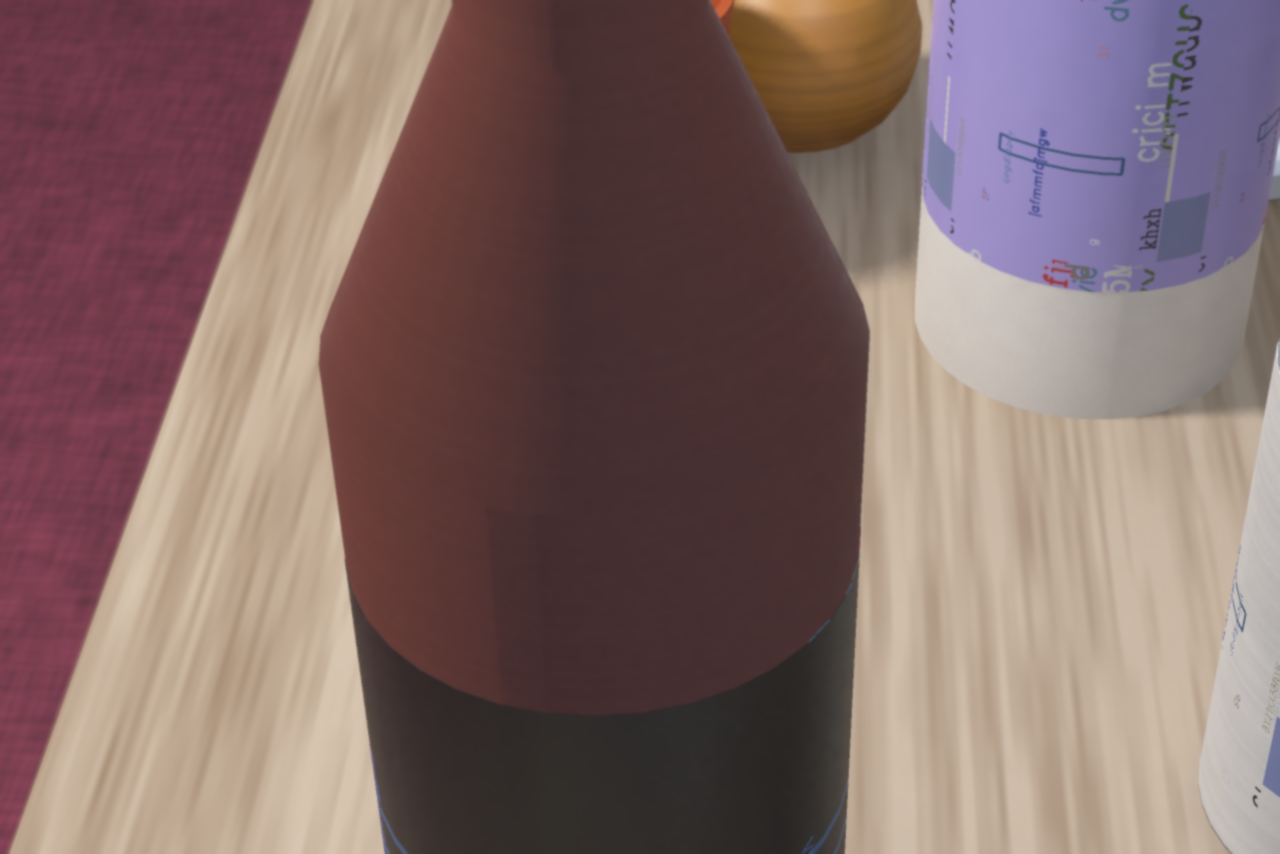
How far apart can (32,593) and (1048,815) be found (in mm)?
1083

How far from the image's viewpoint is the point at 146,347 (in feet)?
5.49

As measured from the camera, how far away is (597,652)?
1.020 feet

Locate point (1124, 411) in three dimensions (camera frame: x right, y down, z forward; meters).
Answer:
(0.124, -0.004, 0.601)

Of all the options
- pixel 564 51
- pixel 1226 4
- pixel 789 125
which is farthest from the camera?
pixel 789 125

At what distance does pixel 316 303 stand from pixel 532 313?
1.208 ft

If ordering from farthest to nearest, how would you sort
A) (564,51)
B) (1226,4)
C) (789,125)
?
(789,125) > (1226,4) > (564,51)

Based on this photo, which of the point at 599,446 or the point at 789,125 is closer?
the point at 599,446

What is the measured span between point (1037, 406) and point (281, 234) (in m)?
0.22

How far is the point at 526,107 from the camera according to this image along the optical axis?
28.3cm

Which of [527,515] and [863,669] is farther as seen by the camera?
[863,669]

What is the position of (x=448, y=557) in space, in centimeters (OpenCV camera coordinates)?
(-2.5, 1.7, 30.7)

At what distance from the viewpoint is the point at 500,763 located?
32.8 centimetres

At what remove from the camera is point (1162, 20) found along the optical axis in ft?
1.74

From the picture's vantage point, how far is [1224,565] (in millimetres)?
559

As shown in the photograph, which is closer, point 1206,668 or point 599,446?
point 599,446

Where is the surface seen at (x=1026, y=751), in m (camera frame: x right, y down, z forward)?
(0.084, 0.071, 0.514)

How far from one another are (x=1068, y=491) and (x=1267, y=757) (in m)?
0.13

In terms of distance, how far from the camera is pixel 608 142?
0.28 m

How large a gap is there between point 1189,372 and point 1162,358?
12mm

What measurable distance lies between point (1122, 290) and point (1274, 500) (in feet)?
0.49

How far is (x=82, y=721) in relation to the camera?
527mm

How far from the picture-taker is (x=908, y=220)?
2.212 feet
